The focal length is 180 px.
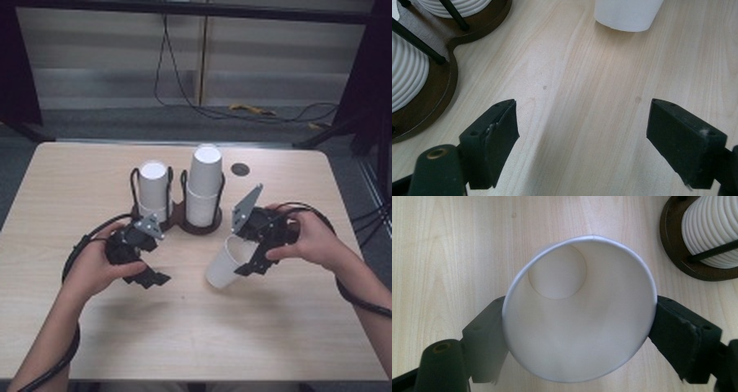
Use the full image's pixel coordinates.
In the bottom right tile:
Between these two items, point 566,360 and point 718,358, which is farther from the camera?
point 566,360

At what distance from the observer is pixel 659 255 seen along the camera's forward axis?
0.181 m

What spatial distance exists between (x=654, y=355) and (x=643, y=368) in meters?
0.017

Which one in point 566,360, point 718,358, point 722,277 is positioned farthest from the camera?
point 722,277

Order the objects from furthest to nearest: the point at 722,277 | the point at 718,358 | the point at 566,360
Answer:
the point at 722,277, the point at 566,360, the point at 718,358

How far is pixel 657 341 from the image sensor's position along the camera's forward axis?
86 mm

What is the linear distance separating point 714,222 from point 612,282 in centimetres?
10.3

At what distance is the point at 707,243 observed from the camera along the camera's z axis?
0.487 ft

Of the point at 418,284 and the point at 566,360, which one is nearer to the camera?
the point at 566,360

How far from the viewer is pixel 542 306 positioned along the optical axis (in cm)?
14.5

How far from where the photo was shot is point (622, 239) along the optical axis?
18.2cm

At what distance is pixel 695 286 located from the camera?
0.179 metres

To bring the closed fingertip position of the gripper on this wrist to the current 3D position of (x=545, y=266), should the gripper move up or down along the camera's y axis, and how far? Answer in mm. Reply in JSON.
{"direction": "up", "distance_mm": 33}

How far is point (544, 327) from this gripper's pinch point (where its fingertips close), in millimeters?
26

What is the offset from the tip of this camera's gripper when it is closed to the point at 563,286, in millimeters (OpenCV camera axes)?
(-10, -16, 52)

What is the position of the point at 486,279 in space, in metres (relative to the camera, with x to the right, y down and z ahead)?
(-0.077, -0.014, 0.175)

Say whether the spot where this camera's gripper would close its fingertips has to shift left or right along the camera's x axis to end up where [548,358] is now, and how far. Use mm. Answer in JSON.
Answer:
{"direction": "left", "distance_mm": 17}

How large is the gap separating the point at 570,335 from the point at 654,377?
114 mm

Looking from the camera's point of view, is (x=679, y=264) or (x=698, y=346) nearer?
(x=698, y=346)

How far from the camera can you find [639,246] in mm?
182

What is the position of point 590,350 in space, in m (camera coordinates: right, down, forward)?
(0.014, 0.031, 0.100)

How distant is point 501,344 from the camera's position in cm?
7.6

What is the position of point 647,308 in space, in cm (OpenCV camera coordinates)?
(4.2, 0.7, 8.8)

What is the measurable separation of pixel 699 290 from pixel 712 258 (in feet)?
0.122

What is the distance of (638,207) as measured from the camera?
0.609 feet

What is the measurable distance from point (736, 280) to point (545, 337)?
0.674 feet
